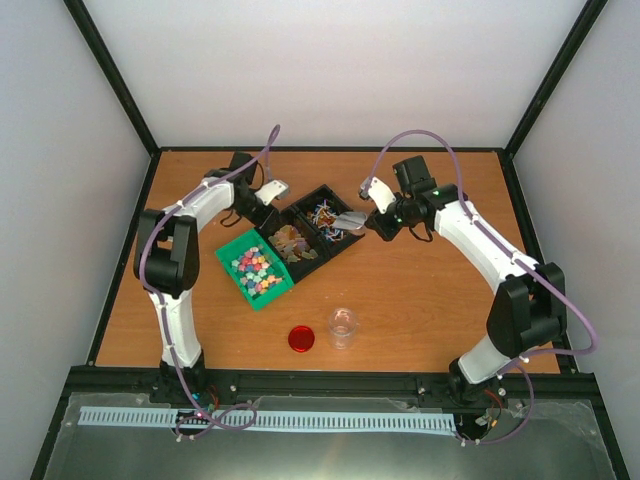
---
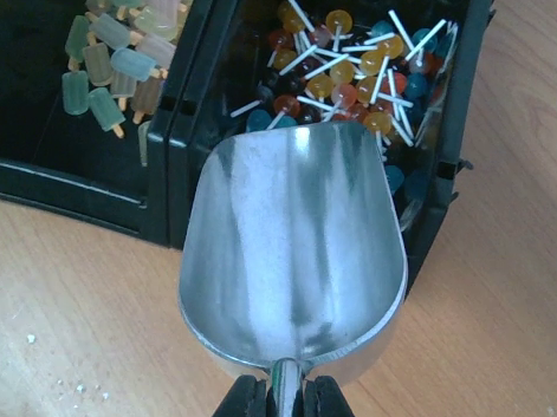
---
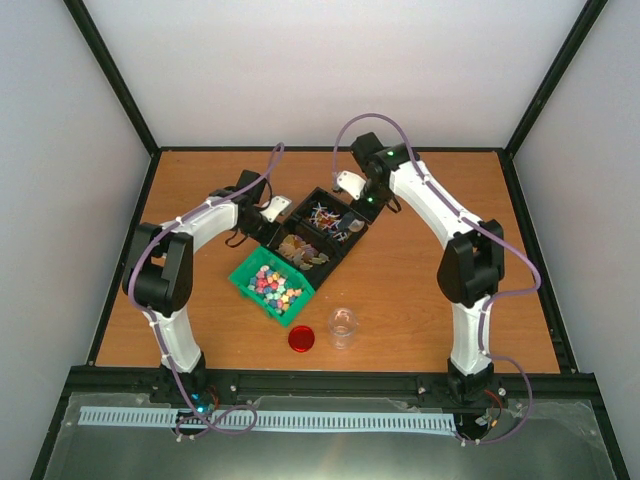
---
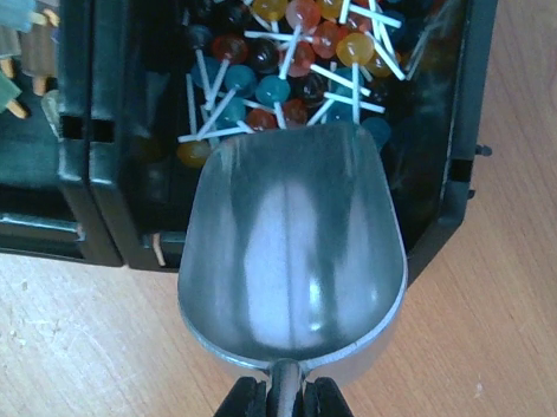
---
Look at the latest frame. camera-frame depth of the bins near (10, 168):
22.0 centimeters
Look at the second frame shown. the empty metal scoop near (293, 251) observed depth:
12.2 centimeters
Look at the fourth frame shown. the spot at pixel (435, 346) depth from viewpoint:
23.5 centimeters
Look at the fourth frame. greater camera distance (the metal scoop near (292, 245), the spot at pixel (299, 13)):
The spot at pixel (299, 13)
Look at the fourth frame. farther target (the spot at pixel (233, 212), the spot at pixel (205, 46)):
The spot at pixel (205, 46)
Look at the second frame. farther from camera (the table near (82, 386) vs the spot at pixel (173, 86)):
The table near (82, 386)
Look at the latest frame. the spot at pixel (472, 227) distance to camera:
22.7 centimeters
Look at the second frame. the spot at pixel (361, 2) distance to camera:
27.6 centimeters
